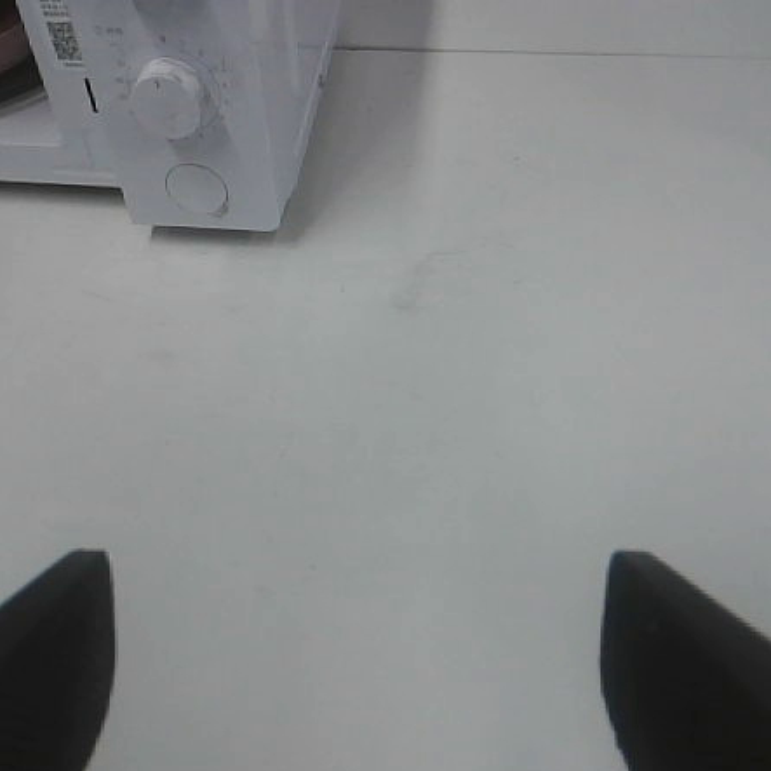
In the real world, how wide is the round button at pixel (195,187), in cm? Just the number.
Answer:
3.6
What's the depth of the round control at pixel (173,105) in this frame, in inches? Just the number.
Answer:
17.6
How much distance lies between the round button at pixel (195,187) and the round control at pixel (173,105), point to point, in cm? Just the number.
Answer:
6.6
